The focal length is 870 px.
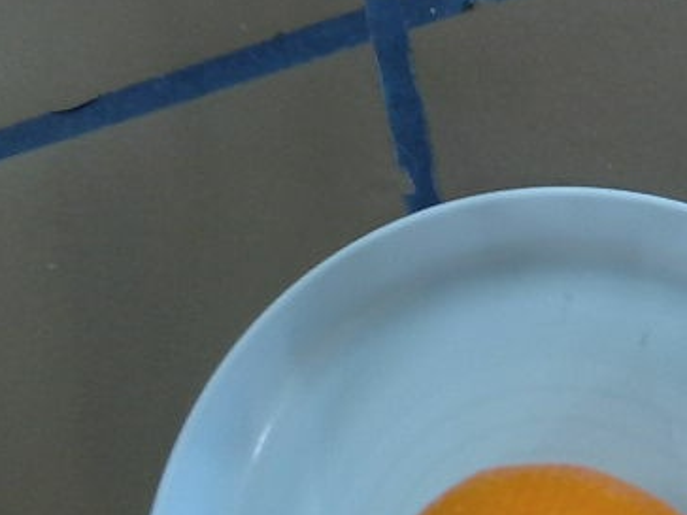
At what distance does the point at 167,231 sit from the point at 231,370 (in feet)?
0.169

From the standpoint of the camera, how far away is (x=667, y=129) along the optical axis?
19.3 cm

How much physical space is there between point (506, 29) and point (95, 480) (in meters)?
0.160

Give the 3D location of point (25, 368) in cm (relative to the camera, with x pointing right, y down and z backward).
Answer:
(-8.8, 3.1, -25.8)

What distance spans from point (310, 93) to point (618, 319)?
10.0 centimetres

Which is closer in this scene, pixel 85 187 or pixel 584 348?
pixel 584 348

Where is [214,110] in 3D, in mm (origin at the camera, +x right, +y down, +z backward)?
(-35, -41, -243)

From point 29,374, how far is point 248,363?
0.079m

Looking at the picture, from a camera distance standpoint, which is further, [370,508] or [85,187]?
[85,187]

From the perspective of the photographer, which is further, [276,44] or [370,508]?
[276,44]

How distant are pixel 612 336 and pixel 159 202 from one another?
128mm

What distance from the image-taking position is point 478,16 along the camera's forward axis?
21.5 centimetres

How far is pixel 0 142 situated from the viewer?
0.270 metres

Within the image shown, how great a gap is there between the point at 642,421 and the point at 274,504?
0.295 ft

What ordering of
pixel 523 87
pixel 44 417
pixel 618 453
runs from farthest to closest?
pixel 44 417 → pixel 523 87 → pixel 618 453

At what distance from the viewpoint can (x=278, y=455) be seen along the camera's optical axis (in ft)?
0.713

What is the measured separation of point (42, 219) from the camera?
0.857 ft

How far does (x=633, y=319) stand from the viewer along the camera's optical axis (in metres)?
0.187

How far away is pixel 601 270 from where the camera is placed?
7.39 inches

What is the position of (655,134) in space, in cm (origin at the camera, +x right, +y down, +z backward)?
(7.2, -2.8, -19.4)

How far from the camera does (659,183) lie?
19.3 cm

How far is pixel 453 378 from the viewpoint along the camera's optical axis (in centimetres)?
20.3

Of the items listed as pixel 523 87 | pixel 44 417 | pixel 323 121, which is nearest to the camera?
pixel 523 87
